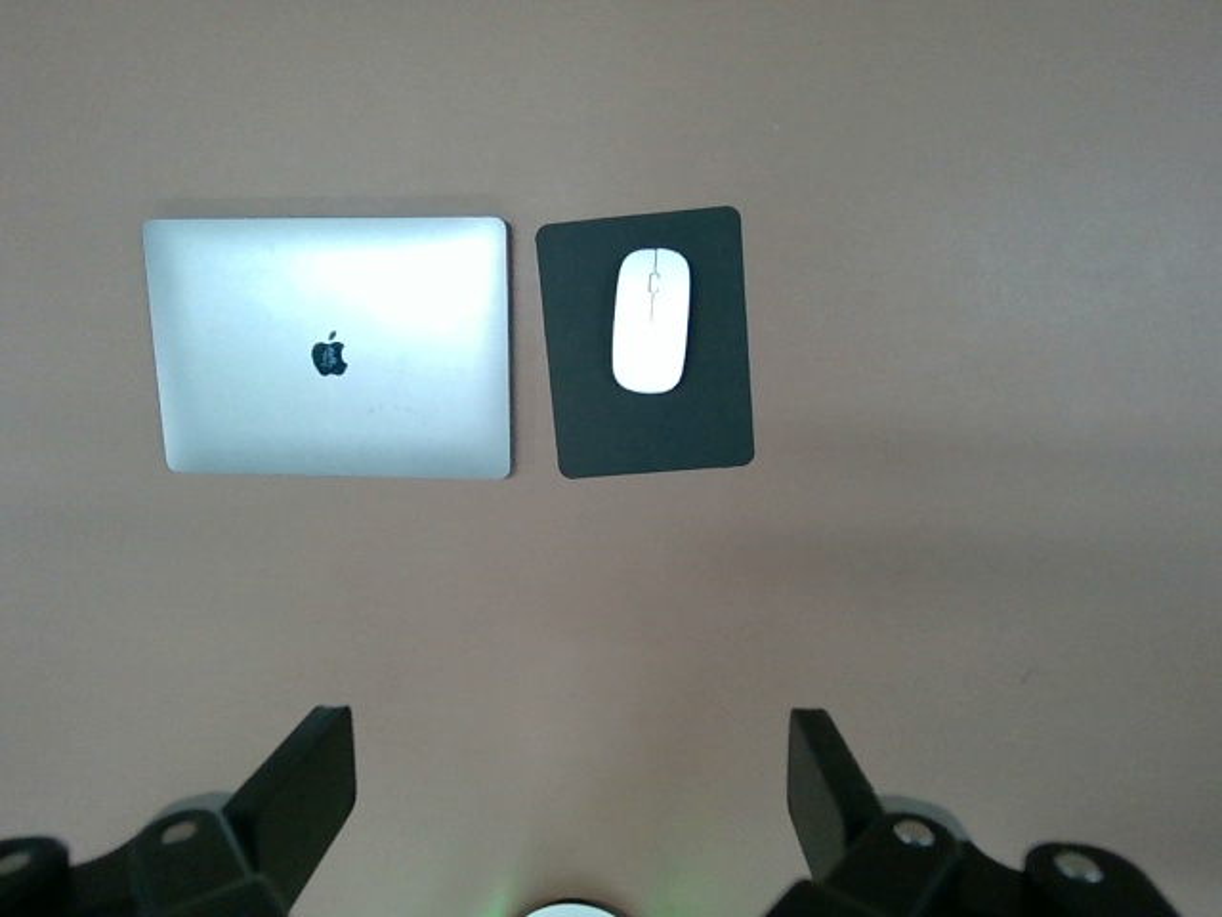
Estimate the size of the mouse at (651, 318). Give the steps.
Physical size ~ 11.4 cm
Endpoints: (645, 393), (657, 248)
Size in pixels = sqrt((657 - 645)**2 + (393 - 248)**2) = 145 px
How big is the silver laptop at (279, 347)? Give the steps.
Physical size ~ 30.4 cm
Endpoints: (155, 347), (508, 347)
Size in pixels = 508 - 155 = 353 px
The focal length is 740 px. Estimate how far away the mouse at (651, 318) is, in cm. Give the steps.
Depth = focal length * physical size / size in pixels = 740 * 11.4 / 145 = 58.2 cm
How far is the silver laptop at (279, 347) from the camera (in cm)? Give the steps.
Depth = focal length * physical size / size in pixels = 740 * 30.4 / 353 = 63.7 cm
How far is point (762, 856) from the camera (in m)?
0.688
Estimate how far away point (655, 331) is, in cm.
59.3
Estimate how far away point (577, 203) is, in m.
0.588
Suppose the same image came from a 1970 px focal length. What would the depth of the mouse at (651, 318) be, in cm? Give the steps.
Depth = focal length * physical size / size in pixels = 1970 * 11.4 / 145 = 154.9 cm
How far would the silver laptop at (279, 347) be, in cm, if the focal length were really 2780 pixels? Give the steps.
Depth = focal length * physical size / size in pixels = 2780 * 30.4 / 353 = 239.4 cm
